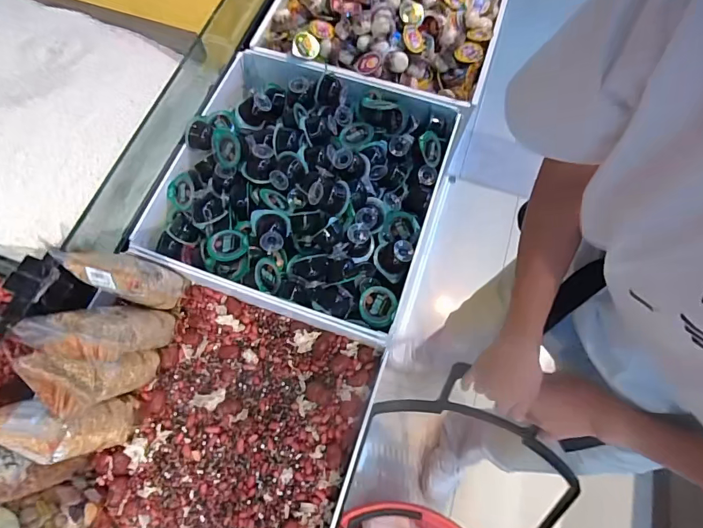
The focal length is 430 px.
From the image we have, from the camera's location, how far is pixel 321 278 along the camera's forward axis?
618 millimetres

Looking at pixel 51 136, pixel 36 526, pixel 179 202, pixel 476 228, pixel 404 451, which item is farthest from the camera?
pixel 476 228

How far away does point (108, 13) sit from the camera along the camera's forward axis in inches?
24.69

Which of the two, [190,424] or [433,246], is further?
[433,246]

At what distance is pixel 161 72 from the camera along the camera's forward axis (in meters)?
0.620

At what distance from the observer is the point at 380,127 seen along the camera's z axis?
692mm

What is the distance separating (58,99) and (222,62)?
293 millimetres

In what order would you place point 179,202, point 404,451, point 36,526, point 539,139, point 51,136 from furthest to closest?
point 404,451 → point 179,202 → point 51,136 → point 36,526 → point 539,139

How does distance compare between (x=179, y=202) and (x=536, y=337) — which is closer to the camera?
(x=536, y=337)

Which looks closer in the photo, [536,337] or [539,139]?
[539,139]

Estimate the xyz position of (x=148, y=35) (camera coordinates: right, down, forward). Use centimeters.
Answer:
(-31.5, -35.4, 63.6)

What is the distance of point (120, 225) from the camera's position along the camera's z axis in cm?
57.2

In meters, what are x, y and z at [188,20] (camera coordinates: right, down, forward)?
(-0.262, -0.390, 0.660)

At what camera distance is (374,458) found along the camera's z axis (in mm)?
1251

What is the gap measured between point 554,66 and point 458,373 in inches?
17.81

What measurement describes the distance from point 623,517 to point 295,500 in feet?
3.971

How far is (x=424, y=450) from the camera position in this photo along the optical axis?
49.00 inches

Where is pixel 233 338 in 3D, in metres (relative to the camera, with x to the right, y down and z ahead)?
(-0.168, 0.106, 0.604)

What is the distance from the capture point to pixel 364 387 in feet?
1.888

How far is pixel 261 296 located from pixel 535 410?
0.399 meters

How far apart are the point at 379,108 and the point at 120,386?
0.521 meters

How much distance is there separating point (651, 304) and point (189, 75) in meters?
0.631

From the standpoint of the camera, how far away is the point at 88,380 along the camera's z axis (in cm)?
46.4
